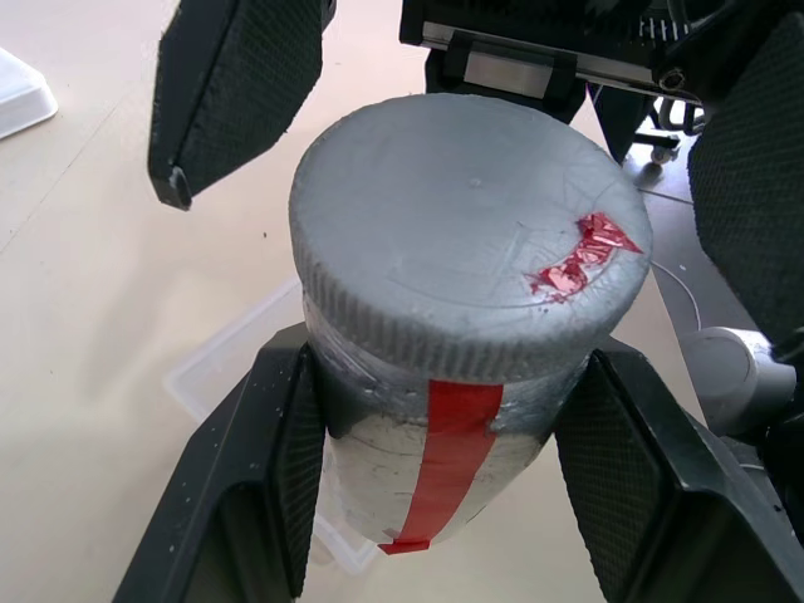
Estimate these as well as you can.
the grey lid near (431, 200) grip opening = 46 millimeters
